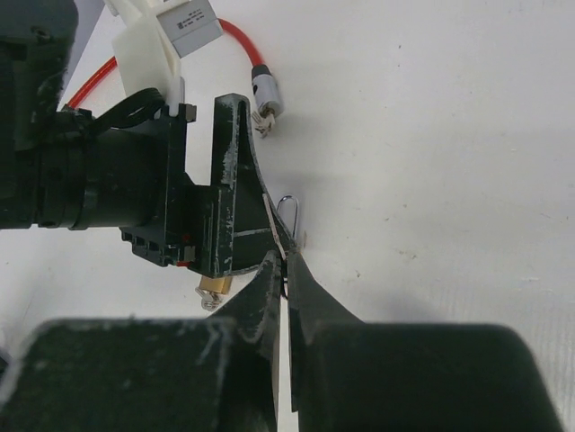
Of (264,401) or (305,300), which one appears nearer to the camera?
(264,401)

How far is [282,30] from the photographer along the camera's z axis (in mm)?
399

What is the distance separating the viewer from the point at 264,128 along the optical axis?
0.348 meters

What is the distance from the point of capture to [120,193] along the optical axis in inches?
7.10

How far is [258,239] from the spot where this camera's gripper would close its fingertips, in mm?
74

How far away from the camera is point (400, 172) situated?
27.1 centimetres

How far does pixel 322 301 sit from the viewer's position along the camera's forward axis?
0.301ft

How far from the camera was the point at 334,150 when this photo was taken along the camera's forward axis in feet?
1.014

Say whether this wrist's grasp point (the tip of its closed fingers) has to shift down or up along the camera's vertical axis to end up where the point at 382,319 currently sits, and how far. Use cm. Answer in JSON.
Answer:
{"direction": "down", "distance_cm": 5.3}

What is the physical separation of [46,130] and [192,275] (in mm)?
219

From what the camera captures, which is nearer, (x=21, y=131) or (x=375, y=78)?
(x=21, y=131)

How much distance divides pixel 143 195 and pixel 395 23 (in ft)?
0.910

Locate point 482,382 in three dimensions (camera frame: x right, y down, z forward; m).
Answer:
(0.017, 0.015, 0.031)

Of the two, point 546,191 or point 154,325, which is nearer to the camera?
point 154,325

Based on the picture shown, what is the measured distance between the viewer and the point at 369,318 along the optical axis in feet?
0.813

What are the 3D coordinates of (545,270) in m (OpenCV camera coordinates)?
(0.153, 0.031, 0.205)

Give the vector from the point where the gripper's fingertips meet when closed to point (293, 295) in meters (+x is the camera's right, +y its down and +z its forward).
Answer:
(0.003, 0.003, -0.053)

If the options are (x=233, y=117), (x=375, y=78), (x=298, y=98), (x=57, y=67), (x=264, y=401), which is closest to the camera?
(x=264, y=401)

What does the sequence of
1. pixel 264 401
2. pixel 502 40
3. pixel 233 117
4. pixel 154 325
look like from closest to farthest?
pixel 154 325, pixel 264 401, pixel 233 117, pixel 502 40

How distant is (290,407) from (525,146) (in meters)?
0.243

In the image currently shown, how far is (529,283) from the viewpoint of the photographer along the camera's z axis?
20.7 centimetres

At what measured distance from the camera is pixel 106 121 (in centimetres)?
18.1

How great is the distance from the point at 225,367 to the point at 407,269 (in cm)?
23.2

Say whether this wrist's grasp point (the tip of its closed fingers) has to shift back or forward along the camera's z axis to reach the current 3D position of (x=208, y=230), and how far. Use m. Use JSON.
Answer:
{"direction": "forward", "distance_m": 0.038}

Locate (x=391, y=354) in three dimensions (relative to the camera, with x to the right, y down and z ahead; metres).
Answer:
(0.010, 0.013, 0.033)

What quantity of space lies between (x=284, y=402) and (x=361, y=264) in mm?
175
